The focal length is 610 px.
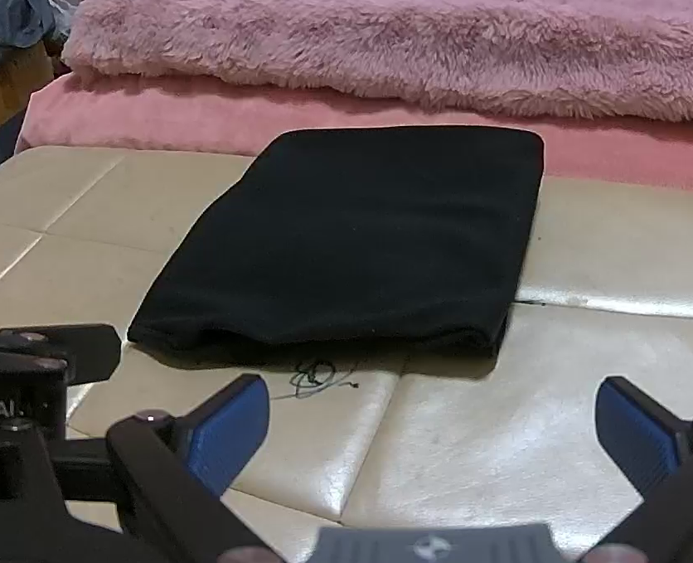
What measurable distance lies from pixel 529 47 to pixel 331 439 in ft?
1.307

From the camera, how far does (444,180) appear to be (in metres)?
0.453

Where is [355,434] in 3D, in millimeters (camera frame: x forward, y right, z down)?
(343, 4, 86)

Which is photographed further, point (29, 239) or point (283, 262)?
point (29, 239)

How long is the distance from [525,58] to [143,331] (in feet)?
1.333

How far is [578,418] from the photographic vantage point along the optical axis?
0.321 m

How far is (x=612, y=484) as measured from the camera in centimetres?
28.5

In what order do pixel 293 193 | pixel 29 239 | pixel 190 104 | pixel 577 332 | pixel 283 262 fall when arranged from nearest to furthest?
pixel 577 332, pixel 283 262, pixel 293 193, pixel 29 239, pixel 190 104

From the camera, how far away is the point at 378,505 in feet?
1.004

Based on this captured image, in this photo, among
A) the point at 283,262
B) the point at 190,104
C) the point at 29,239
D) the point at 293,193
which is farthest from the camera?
the point at 190,104

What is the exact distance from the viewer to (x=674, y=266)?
0.392m

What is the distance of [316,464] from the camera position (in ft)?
1.087

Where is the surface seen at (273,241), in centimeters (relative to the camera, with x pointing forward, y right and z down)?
(43.8, -5.2, -2.8)

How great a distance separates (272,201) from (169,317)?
124 millimetres

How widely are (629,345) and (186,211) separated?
38.9 centimetres

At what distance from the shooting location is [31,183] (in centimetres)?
66.3

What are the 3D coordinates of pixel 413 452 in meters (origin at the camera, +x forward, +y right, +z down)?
(0.327, 0.034, 0.093)

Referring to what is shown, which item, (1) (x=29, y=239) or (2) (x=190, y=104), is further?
(2) (x=190, y=104)

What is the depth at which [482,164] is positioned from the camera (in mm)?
455

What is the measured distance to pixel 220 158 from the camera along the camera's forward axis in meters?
0.616

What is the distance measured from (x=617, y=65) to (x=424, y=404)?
1.205ft

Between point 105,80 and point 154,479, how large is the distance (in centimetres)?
78.7

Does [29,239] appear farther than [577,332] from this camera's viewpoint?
Yes
